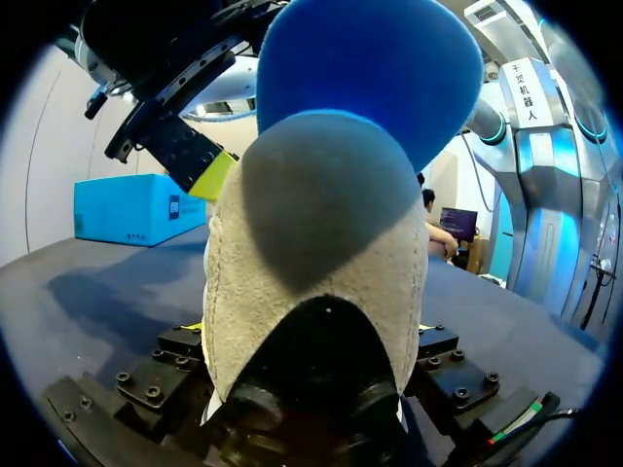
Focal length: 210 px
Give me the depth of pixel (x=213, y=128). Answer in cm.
218.2 centimeters
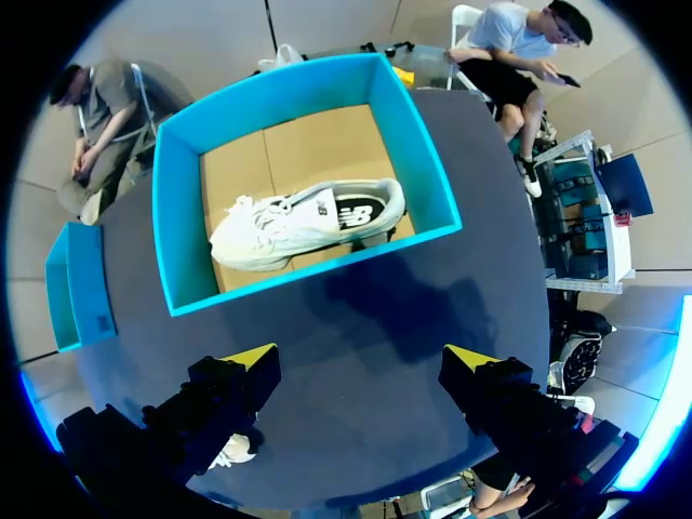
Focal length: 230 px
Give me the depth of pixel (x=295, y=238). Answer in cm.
26.2 centimeters
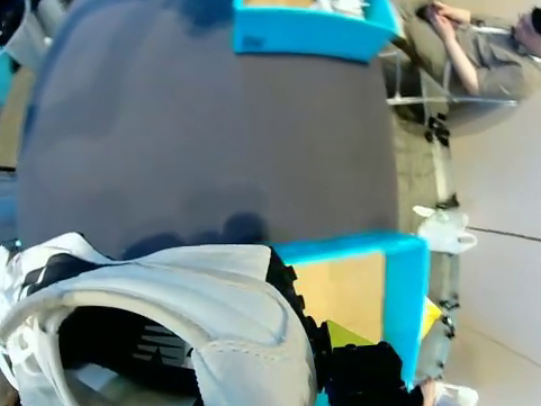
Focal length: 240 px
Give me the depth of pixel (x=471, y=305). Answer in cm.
114.2 centimeters
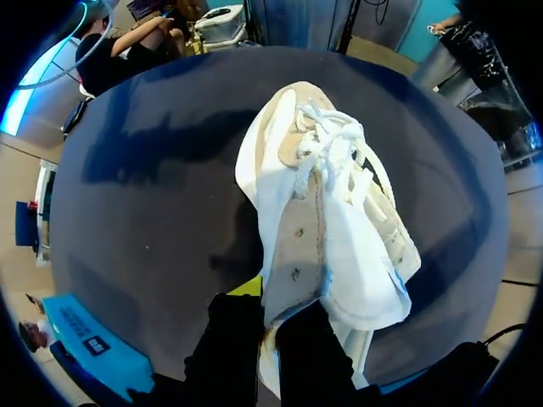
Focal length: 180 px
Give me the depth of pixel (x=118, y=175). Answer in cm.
24.1 centimeters
